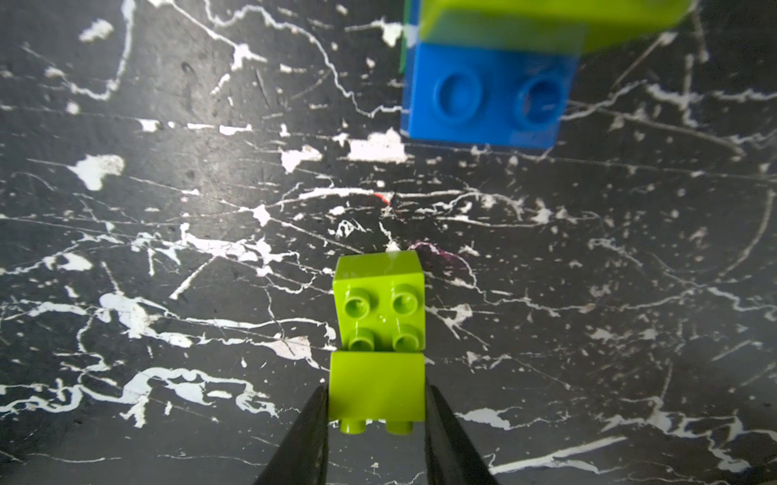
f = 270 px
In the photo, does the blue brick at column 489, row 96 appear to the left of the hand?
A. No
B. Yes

A

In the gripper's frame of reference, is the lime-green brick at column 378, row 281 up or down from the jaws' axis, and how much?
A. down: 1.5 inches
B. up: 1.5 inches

B

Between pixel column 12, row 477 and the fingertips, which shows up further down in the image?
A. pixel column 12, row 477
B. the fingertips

A

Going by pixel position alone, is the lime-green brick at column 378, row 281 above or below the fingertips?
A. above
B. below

A

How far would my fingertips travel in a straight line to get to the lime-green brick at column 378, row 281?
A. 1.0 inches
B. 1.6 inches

B

